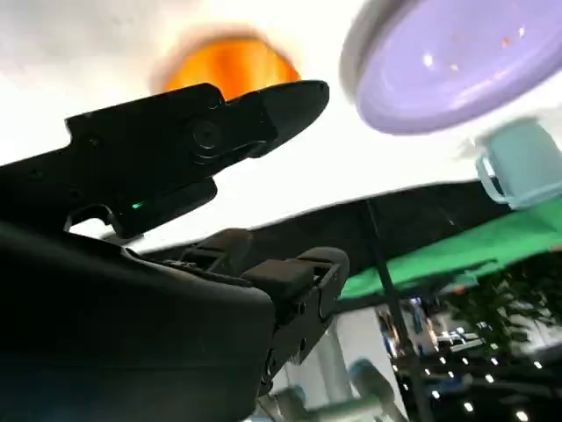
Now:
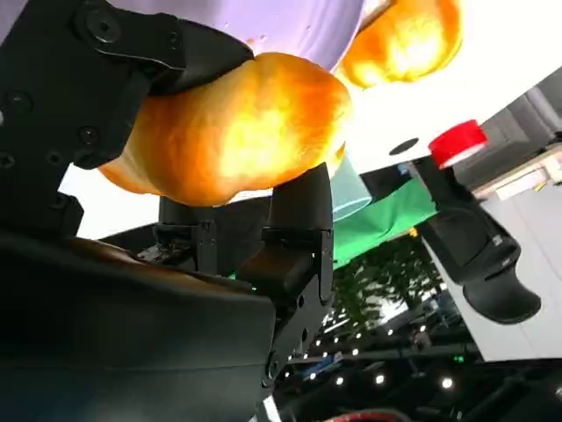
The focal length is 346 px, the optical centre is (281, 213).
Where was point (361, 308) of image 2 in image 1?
[504, 326]
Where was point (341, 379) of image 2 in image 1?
[469, 405]
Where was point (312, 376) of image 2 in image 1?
[435, 395]
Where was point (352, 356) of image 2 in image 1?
[486, 382]
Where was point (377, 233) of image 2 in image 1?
[551, 233]
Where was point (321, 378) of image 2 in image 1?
[445, 399]
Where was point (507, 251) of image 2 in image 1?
out of view
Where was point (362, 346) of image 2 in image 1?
[497, 374]
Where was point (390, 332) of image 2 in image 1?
[538, 365]
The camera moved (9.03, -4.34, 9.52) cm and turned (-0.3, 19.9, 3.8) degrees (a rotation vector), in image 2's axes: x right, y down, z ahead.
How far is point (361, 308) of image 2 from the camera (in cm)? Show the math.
In image 1: (504, 326)
Lens distortion: small
Corrected for the turn = (504, 326) rotated by (0.3, -19.9, -3.8) degrees = (366, 299)
Parallax in y = 299 - 308 = -9 px, too small to triangulate
Depth by eye ≈ 426.1 cm
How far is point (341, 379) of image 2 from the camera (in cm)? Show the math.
In image 1: (469, 405)
Lens distortion: small
Corrected for the turn = (469, 405) rotated by (0.3, -19.9, -3.8) degrees = (344, 373)
Parallax in y = 373 - 379 = -6 px, too small to triangulate
Depth by eye ≈ 463.2 cm
